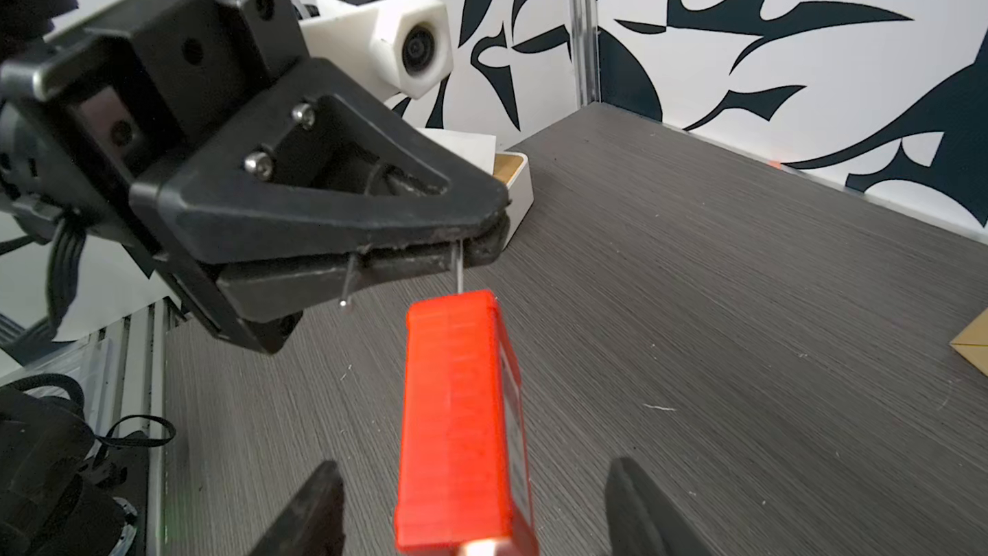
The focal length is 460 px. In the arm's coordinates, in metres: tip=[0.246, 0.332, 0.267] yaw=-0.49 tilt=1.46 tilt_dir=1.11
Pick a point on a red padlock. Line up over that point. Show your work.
Red padlock: pixel (453, 428)
Going straight down, the gripper lands at: (473, 482)
Offset right in the image ~ 0.001 m
Offset up in the image ~ -0.003 m
Image right, in the arm's axes = (cos(yaw), sin(yaw)) = (cos(-0.49), sin(-0.49)) = (0.882, -0.471)
Image up, in the arm's axes = (-sin(yaw), cos(yaw)) = (0.471, 0.882)
Move = offset right * image right + offset up * image up = 0.001 * (0.882, -0.471) + (-0.003) * (0.471, 0.882) = (-0.001, -0.003) m
Target = tip + move = (0.246, 0.332) + (-0.001, -0.003) = (0.245, 0.329) m
Distance to move = sqrt((-0.001)**2 + (-0.003)**2) = 0.003 m
Already lined up (within 0.02 m)? 0.003 < 0.02, so yes
